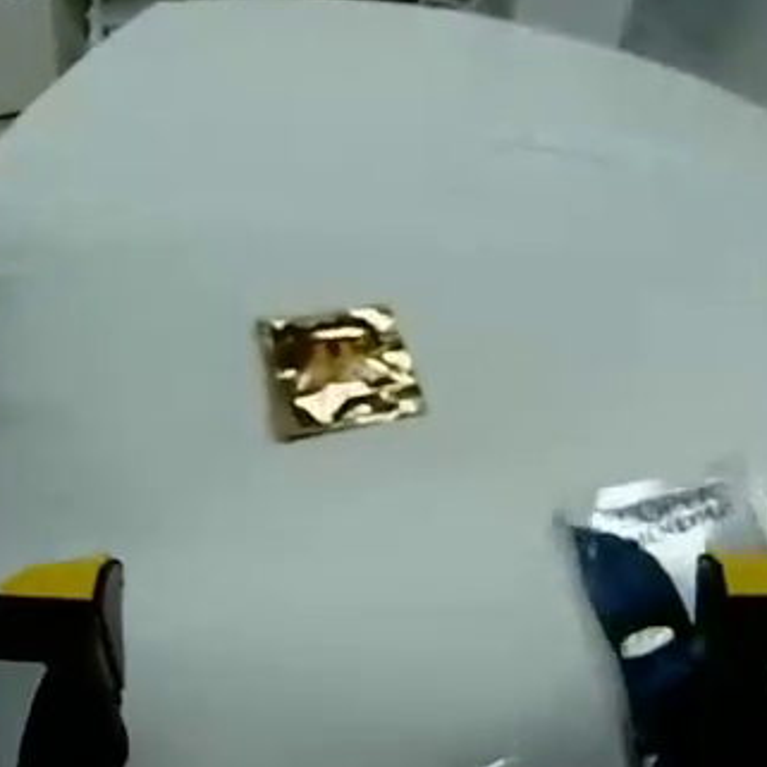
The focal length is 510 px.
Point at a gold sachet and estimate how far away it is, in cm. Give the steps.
Position in the image: (338, 369)
Opposite edges: (270, 381), (409, 358)
Size in pixels = sqrt((409 - 270)^2 + (381 - 358)^2) = 141 px
Physical size: about 6.2 cm
Distance from the camera = focal length * physical size / size in pixels = 510 * 6.2 / 141 = 22.4 cm
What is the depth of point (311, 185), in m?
0.315
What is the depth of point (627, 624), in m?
0.152
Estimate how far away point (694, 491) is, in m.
0.196
